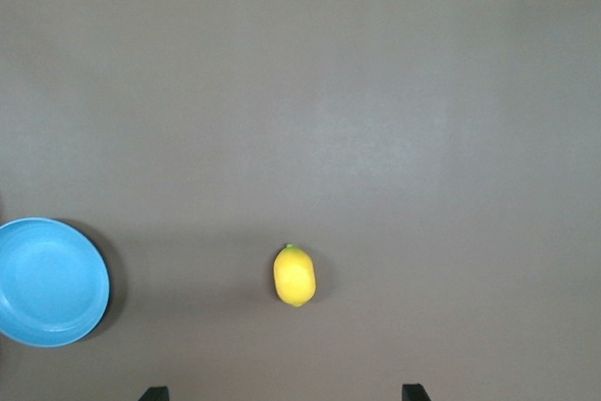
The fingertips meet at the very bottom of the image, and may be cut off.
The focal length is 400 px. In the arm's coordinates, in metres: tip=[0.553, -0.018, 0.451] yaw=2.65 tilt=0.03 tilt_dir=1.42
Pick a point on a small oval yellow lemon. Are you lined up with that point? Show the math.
Small oval yellow lemon: pixel (293, 264)
Where the gripper would land: (300, 242)
Error right in the image ≈ -0.009 m
Error up in the image ≈ -0.024 m
Image right, in the arm's axes = (cos(yaw), sin(yaw)) = (cos(2.65), sin(2.65)) = (-0.882, 0.472)
Image up, in the arm's axes = (-sin(yaw), cos(yaw)) = (-0.472, -0.882)
Move = error right × image right + error up × image up = -0.009 × (-0.882, 0.472) + (-0.024) × (-0.472, -0.882) = (0.019, 0.017) m
New position = tip + move = (0.553, -0.018) + (0.019, 0.017) = (0.572, -0.001) m
Distance to move = √(0.019² + 0.017²) = 0.025 m
Lined up (within 0.02 m)? 0.025 ≥ 0.02, so no
